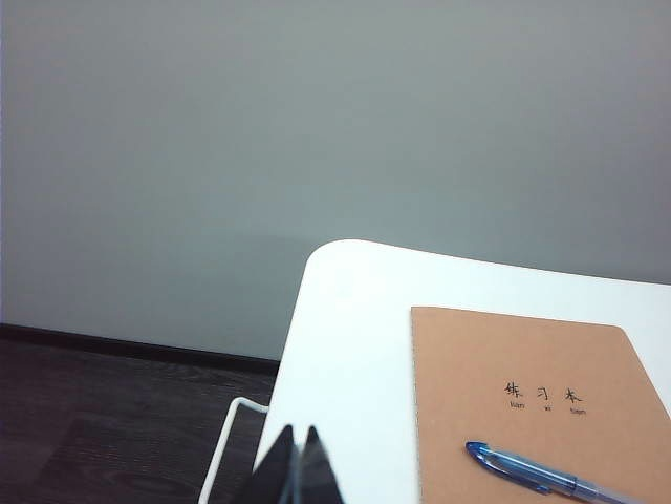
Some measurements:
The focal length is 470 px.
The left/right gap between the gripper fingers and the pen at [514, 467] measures 11 cm to the right.
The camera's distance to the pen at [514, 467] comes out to 30 cm.
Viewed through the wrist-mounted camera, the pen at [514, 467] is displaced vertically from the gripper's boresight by 18 cm down.
